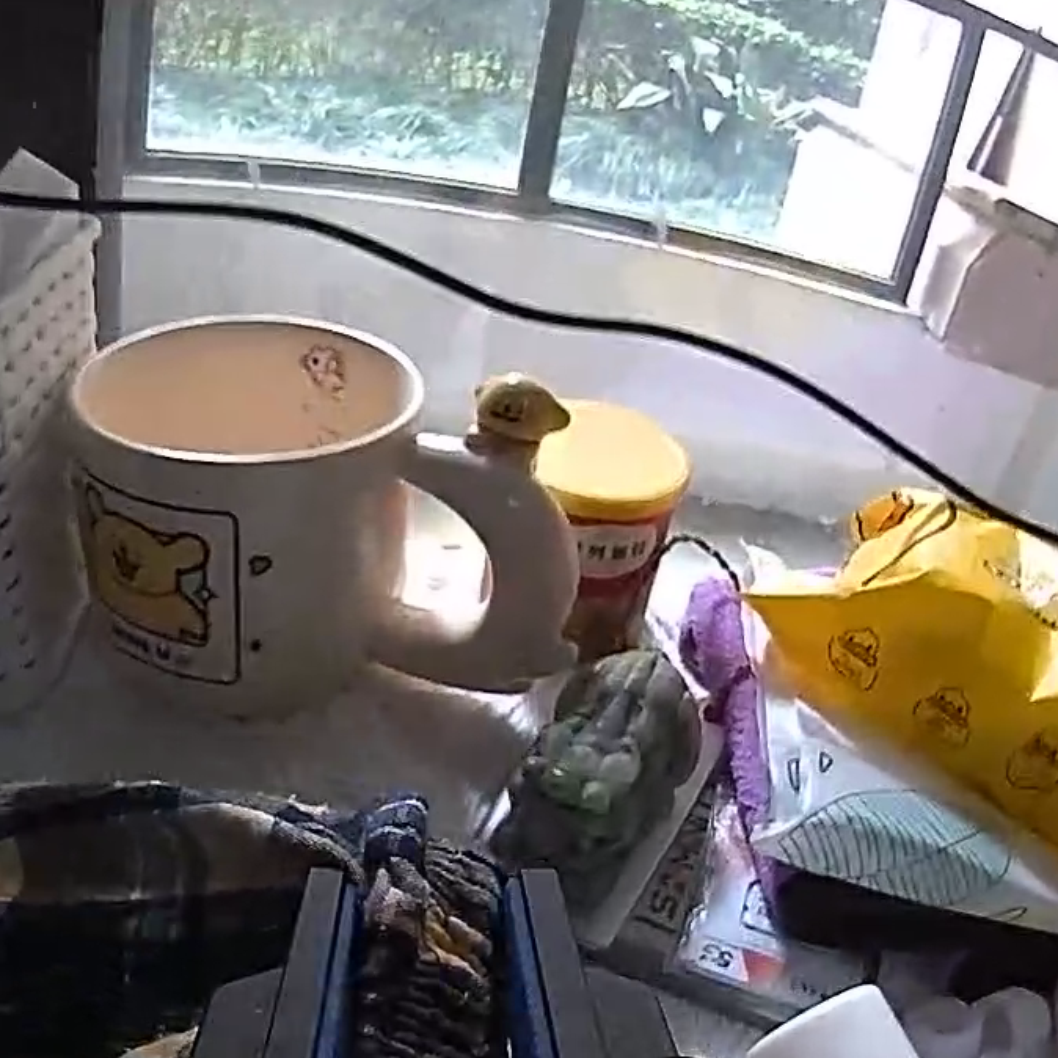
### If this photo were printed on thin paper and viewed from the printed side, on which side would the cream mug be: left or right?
left

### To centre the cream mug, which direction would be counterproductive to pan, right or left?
right

